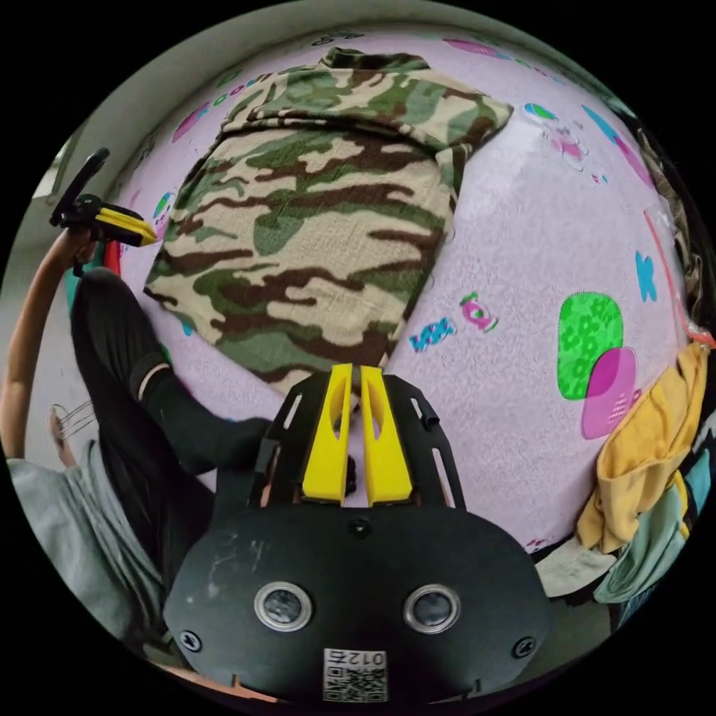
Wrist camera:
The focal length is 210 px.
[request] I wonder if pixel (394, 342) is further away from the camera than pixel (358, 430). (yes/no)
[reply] No
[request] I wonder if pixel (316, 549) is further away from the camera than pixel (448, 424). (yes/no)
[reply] No
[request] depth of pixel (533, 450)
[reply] Around 20.9cm.
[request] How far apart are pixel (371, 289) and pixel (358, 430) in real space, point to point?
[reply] I'd say 16.3cm.
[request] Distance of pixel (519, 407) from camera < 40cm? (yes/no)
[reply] Yes
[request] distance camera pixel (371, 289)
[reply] Around 20.5cm.
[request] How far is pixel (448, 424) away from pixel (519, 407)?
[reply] That's roughly 9.1cm.
